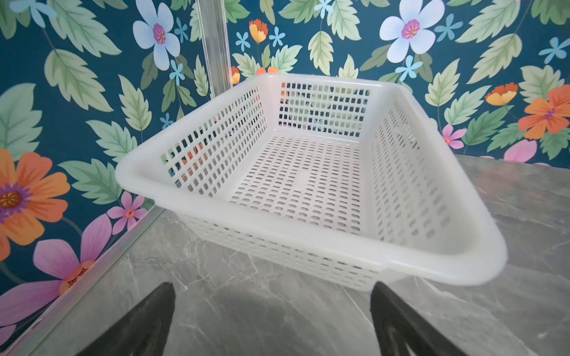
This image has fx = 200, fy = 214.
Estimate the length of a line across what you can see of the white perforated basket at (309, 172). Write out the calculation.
Physical size: about 27.7 cm
Opposite edges: (177, 121), (496, 226)
Size in pixels = sqrt((496 - 177)^2 + (226 - 121)^2) = 336 px
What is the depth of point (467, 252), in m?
0.105
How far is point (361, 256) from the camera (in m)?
0.105
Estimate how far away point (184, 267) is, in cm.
21.1
